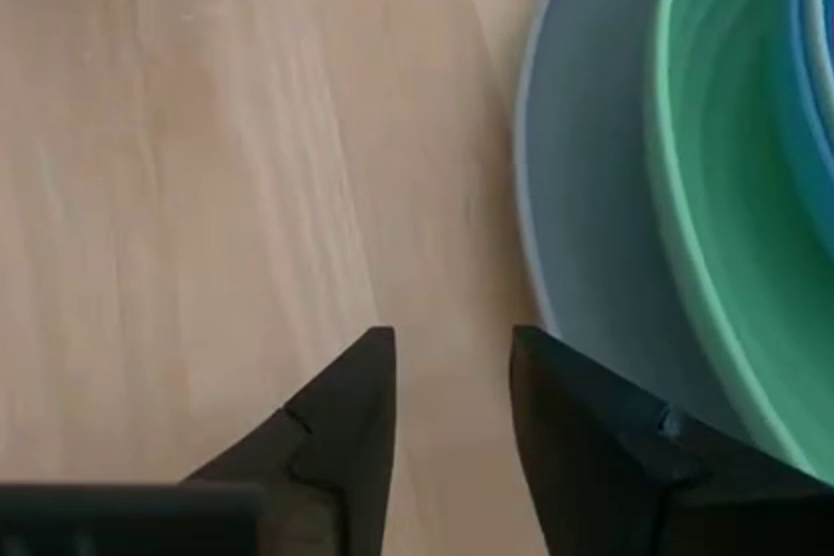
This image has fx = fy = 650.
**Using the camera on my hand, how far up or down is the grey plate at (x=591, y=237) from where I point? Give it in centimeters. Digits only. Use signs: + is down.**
-0.5

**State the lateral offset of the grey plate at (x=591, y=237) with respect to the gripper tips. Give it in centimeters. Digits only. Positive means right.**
3.6

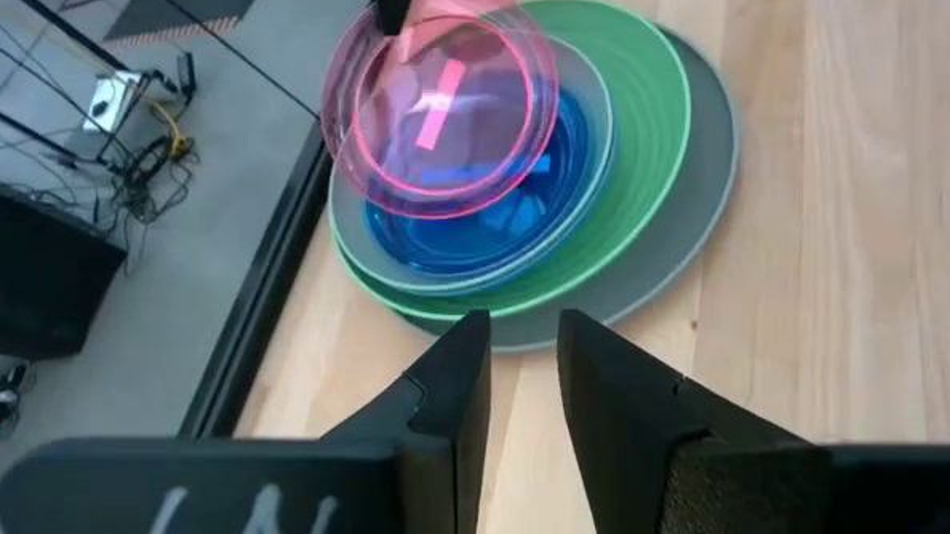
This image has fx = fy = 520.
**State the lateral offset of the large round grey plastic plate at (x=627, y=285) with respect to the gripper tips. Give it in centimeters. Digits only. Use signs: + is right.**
6.9

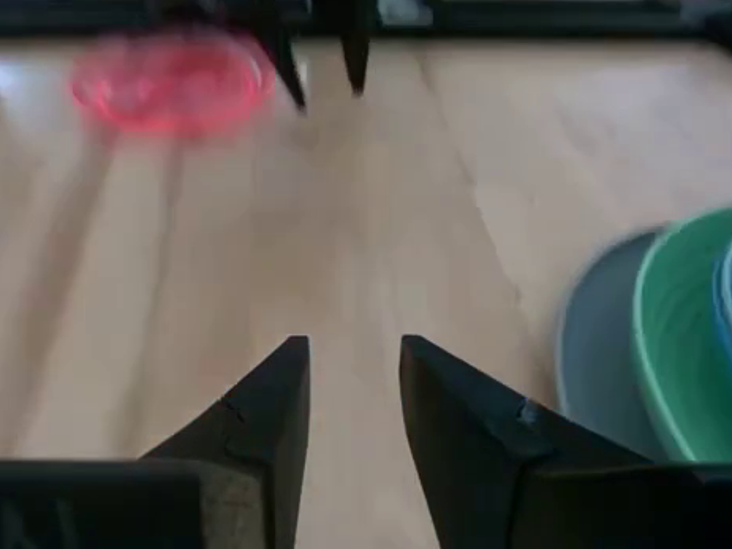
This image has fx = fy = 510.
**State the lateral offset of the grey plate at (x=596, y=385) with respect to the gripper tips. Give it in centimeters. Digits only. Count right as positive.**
11.0

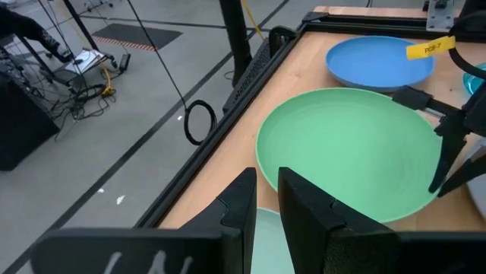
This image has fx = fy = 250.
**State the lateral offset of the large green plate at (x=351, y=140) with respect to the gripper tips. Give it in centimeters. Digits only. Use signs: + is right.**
15.4

